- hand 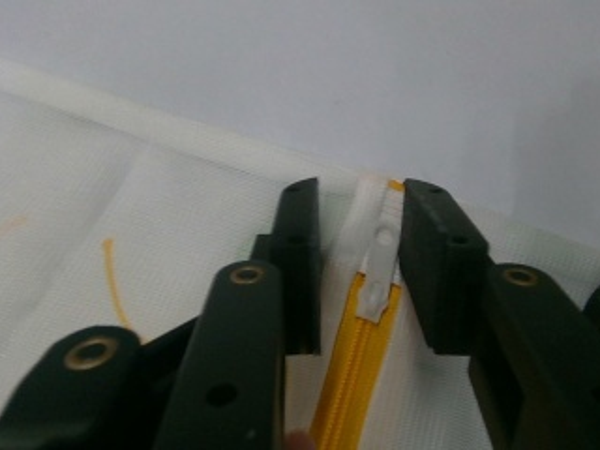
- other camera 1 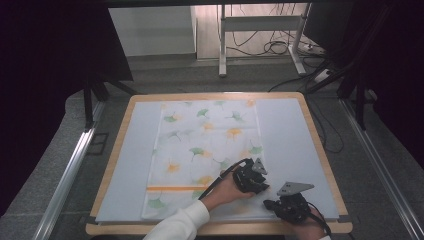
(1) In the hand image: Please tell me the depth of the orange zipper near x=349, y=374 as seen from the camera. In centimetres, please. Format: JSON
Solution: {"estimate_cm": 9.5}
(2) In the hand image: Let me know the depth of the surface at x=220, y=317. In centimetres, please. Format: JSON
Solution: {"estimate_cm": 6.4}
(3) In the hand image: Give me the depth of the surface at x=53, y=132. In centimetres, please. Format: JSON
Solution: {"estimate_cm": 12.2}
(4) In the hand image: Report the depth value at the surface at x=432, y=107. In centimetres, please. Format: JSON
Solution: {"estimate_cm": 12.9}
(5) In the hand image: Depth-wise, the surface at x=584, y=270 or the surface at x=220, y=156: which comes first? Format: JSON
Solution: {"estimate": "surface at x=584, y=270"}
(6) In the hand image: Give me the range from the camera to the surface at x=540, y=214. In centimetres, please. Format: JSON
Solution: {"estimate_cm": 11.3}
